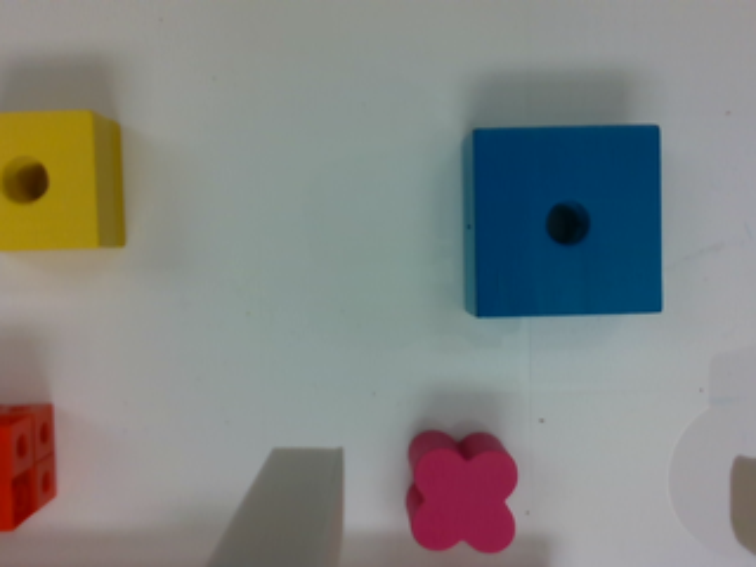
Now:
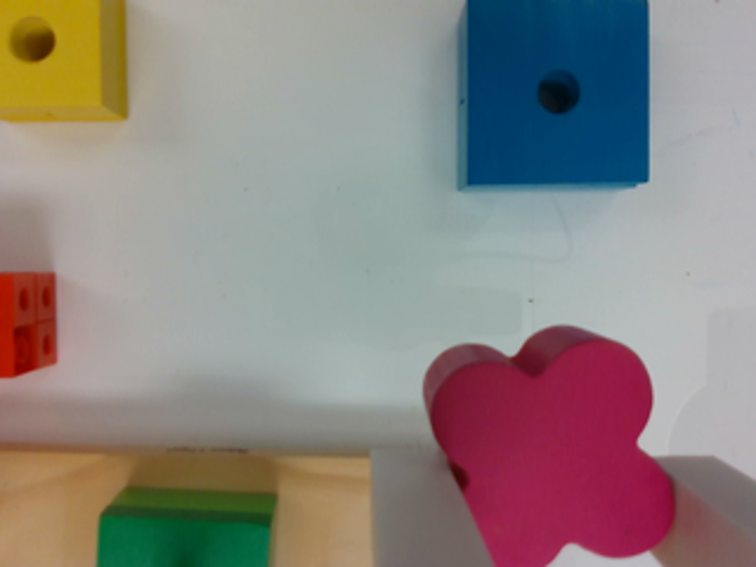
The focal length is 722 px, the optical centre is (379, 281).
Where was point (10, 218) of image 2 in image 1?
[6, 349]
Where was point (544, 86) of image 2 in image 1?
[553, 212]
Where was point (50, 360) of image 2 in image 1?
[49, 496]
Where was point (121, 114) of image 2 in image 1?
[119, 243]
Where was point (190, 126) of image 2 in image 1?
[189, 251]
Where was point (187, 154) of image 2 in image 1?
[187, 280]
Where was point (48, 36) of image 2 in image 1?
[41, 173]
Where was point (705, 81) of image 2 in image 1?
[716, 196]
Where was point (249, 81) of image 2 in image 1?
[249, 204]
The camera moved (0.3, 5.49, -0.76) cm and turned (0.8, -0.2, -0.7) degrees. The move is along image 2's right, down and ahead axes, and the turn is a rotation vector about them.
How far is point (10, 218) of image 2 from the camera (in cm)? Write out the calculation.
In image 1: (6, 349)
Lens distortion: small
Without the rotation = (6, 349) rotated by (-0.8, 0.2, 0.7) degrees = (8, 355)
Disparity in y = 355 − 218 = 137 px
Pixels from centre = 355 − 281 = 74 px
Depth = (focal length × move down − pixels from centre × move ahead) / disparity = (722 × 5.49 − 74 × (-0.76)) / 137 = (3963.78 − (-56.24)) / 137 = 4020.02 / 137 = 29.3 cm
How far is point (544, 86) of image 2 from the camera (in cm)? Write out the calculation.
In image 1: (553, 212)
Lens distortion: small
Without the rotation = (553, 212) rotated by (-0.8, 0.2, 0.7) degrees = (556, 224)
Disparity in y = 224 − 86 = 138 px
Pixels from centre = 224 − 281 = -57 px
Depth = (focal length × move down − pixels from centre × move ahead) / disparity = (722 × 5.49 − (-57) × (-0.76)) / 138 = (3963.78 − 43.32) / 138 = 3920.46 / 138 = 28.4 cm
